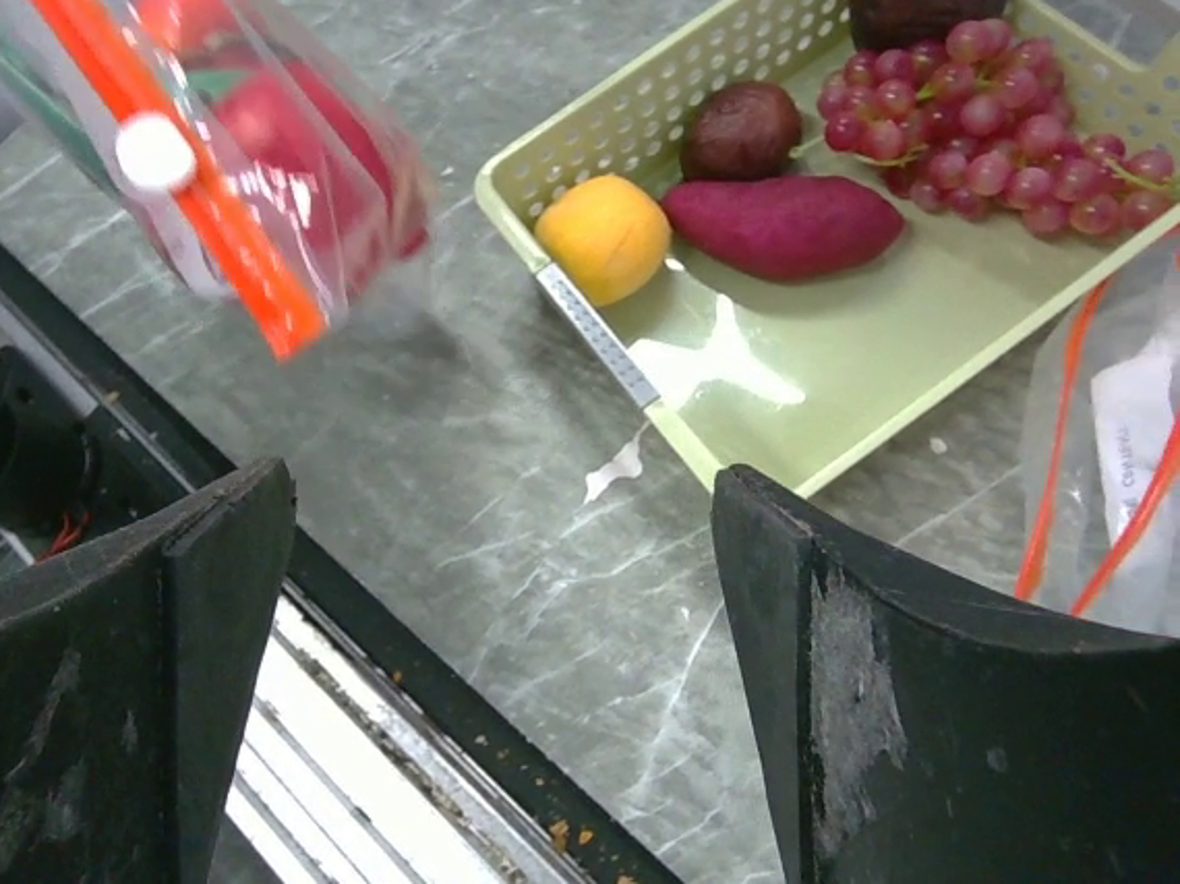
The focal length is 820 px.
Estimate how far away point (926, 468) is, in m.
0.375
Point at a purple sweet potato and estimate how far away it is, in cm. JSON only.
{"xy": [779, 226], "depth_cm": 38.5}
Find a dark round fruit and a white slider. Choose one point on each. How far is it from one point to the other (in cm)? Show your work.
Dark round fruit: pixel (742, 129), depth ~ 40.2 cm
White slider: pixel (158, 152), depth ~ 17.2 cm
Difference in the image plane ~ 19.8 cm
Depth difference = 40.2 - 17.2 = 23.0 cm
Total distance = sqrt(difference in the image plane**2 + depth difference**2) = sqrt(19.8**2 + 23.0**2) = 30.3 cm
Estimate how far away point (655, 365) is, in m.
0.417
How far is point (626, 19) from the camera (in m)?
0.505
